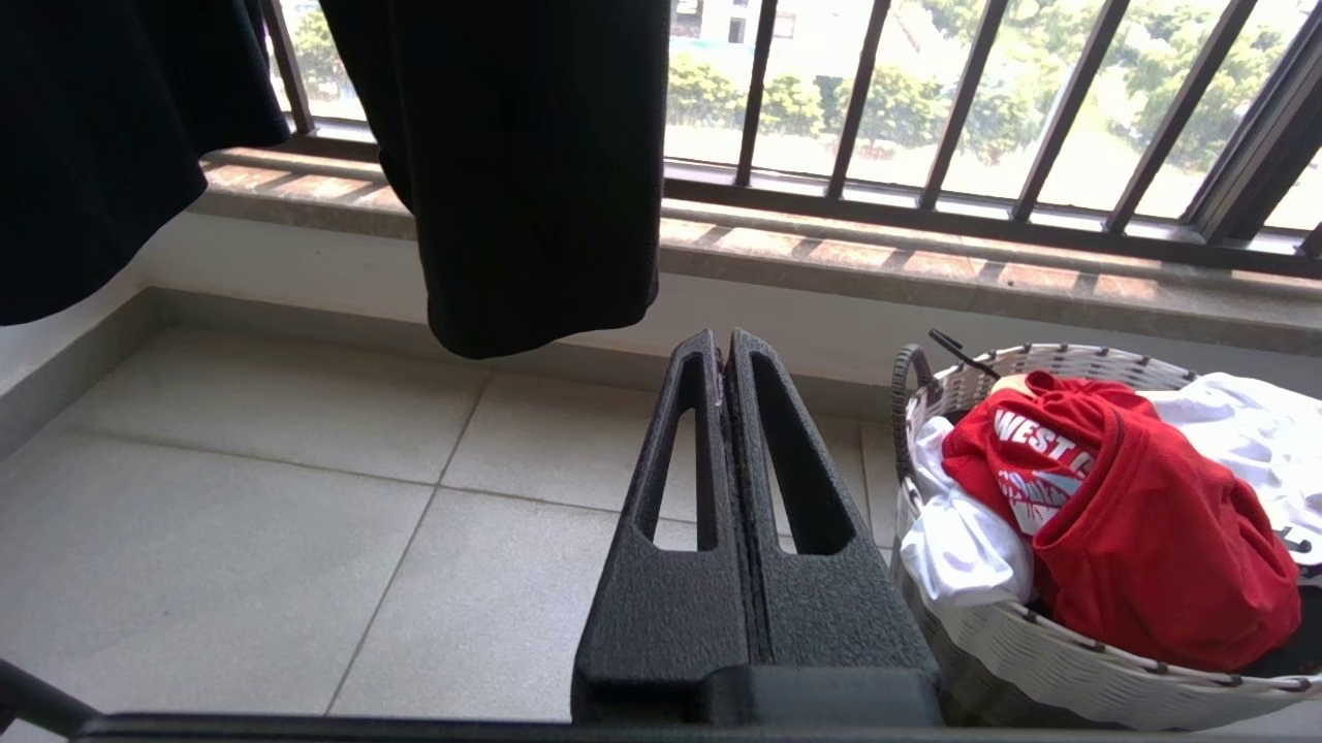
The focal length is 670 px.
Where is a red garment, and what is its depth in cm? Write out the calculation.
Pixel: (1168, 574)
Edge pixels: (1039, 591), (1214, 462)
Span in the image = sqrt((1214 - 1039)^2 + (591 - 462)^2) = 217 px
Physical span: about 15.1 cm
Depth = focal length * physical span / span in the image = 670 * 15.1 / 217 = 46.6 cm
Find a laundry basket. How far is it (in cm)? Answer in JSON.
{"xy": [1030, 674], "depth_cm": 51.2}
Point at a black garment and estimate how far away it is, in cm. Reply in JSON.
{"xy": [511, 89], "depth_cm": 27.8}
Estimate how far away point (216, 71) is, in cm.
43.1
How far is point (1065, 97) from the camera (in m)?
0.81
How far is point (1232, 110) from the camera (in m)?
0.83
